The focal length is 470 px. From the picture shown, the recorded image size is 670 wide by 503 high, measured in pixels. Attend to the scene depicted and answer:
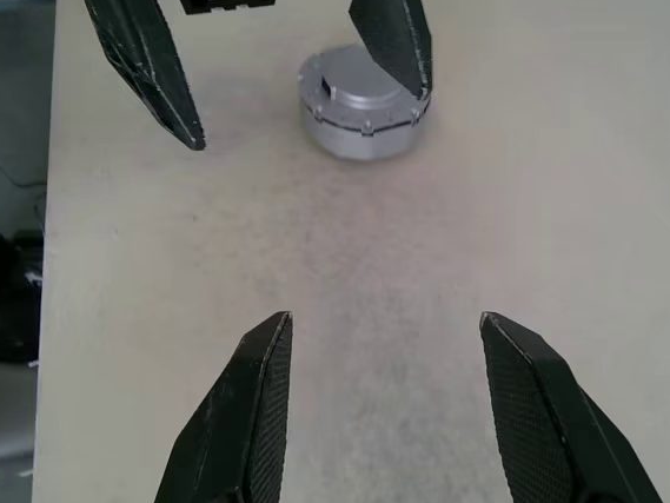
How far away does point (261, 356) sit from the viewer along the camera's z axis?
0.266 ft

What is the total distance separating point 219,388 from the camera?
0.244 ft

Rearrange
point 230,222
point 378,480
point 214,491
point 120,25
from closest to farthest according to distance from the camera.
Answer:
point 214,491, point 120,25, point 378,480, point 230,222

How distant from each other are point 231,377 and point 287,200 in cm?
19.1

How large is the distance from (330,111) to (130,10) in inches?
5.51

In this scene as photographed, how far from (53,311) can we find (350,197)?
163 millimetres

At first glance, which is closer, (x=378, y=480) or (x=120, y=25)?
(x=120, y=25)

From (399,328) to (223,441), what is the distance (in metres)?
0.164

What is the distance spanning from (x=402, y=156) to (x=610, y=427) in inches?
9.00

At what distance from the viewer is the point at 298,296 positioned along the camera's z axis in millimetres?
230

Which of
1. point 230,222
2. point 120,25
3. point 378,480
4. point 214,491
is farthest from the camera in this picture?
point 230,222

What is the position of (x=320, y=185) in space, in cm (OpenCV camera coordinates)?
(-0.8, -3.8, 26.7)

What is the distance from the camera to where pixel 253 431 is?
6.8 centimetres

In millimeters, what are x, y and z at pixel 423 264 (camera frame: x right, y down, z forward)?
(46, 7, 242)

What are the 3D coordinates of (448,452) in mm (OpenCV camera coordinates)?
(48, 86, 195)

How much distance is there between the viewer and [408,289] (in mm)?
234

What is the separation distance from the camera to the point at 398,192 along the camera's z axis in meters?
0.266

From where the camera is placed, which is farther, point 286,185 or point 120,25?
point 286,185

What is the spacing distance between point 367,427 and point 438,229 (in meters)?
0.113

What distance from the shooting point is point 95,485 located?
0.616ft

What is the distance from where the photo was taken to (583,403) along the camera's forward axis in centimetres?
7.0

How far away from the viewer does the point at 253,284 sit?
0.770 feet

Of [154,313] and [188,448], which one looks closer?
[188,448]
